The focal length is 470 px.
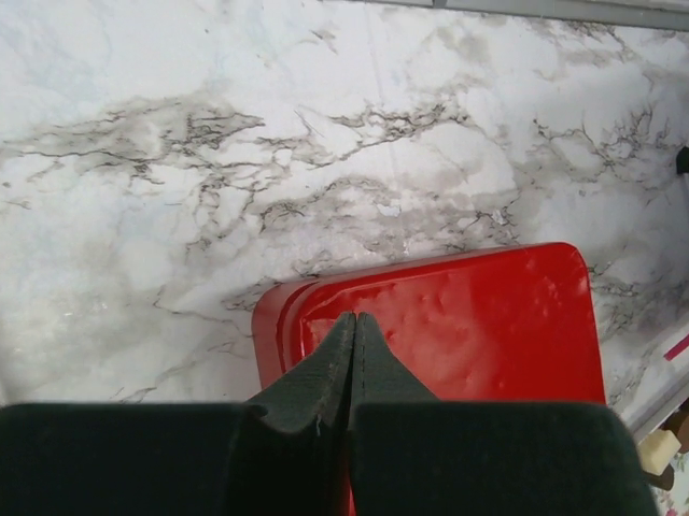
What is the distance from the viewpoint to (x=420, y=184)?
29.7 cm

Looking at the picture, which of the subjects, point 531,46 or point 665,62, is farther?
point 665,62

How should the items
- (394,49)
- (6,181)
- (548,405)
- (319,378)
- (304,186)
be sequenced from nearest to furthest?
(548,405)
(319,378)
(6,181)
(304,186)
(394,49)

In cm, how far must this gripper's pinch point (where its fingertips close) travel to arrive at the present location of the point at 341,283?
4.8

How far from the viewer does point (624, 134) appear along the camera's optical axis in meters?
0.38

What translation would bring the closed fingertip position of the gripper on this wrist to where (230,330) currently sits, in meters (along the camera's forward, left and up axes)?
(0.098, 0.063, -0.017)

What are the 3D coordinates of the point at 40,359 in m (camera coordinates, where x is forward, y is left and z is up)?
(0.215, 0.134, -0.045)

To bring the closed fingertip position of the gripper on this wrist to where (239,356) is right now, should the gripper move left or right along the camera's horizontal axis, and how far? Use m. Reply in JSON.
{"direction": "left", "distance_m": 0.059}

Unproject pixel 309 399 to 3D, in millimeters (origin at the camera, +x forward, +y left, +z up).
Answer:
(81, 6, -25)

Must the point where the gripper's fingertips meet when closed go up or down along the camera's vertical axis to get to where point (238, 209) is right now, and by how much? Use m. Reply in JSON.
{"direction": "up", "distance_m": 0.046}

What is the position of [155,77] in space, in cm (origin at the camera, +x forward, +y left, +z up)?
(24.0, 9.4, 9.0)

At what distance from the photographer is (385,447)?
0.03 m

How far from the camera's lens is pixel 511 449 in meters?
0.03

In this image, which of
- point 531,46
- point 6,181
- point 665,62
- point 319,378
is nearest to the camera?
point 319,378

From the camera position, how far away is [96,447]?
0.111ft

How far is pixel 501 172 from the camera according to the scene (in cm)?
32.3

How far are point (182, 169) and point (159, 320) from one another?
76 millimetres

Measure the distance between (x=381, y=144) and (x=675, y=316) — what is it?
12.59 inches

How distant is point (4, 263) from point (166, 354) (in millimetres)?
78

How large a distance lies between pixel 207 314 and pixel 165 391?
4.2 cm

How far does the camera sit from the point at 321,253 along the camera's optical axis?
268 mm

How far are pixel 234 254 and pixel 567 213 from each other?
0.826 feet

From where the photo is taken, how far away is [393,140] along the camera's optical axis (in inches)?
11.43

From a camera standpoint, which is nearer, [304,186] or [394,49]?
[304,186]

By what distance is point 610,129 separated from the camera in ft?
1.22

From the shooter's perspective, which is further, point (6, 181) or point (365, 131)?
point (365, 131)

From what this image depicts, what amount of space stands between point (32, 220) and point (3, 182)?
0.064 feet
